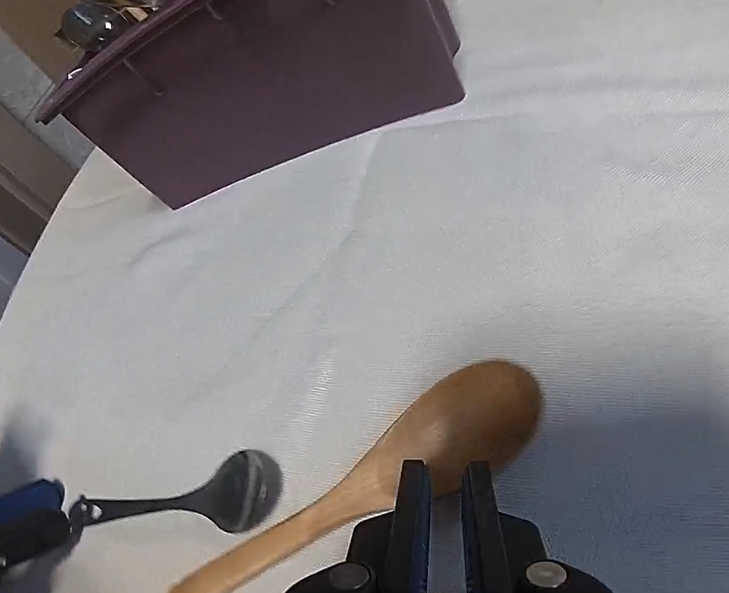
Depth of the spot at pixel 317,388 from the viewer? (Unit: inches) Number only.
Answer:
6.5
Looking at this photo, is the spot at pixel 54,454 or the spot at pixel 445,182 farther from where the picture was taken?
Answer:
spot at pixel 54,454
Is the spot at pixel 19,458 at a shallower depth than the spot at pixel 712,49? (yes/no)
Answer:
no
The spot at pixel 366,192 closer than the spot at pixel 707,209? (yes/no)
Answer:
no
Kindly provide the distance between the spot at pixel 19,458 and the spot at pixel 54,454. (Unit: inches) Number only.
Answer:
1.9
